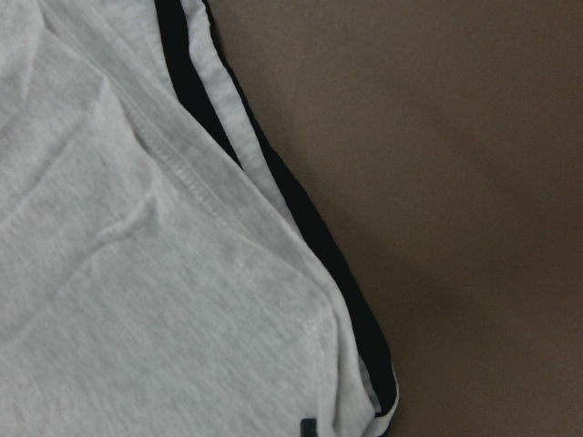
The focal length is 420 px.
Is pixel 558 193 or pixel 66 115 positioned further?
pixel 66 115

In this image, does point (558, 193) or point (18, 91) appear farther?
point (18, 91)

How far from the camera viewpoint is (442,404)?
157 millimetres

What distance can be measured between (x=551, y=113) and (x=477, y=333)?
85 mm

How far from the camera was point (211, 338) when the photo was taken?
6.48 inches

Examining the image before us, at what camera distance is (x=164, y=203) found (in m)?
0.17

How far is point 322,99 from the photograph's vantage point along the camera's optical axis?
0.533 feet

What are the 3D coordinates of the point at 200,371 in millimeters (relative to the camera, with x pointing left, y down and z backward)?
(36, 61, -165)

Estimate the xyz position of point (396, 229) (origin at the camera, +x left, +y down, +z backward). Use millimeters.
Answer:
(-39, 5, -159)

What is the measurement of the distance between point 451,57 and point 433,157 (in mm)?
38

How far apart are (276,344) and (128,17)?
14.3cm

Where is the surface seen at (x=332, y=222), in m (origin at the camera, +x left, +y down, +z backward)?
(-0.015, 0.002, -0.162)

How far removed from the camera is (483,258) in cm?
15.6

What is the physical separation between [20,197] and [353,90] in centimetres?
14.4

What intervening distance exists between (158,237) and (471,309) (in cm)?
12.3

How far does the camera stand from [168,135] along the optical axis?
0.551ft

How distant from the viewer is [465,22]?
15.7 cm

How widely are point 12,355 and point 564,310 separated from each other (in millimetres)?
219

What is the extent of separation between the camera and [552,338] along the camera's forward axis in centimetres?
15.3

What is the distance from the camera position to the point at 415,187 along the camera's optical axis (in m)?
0.16
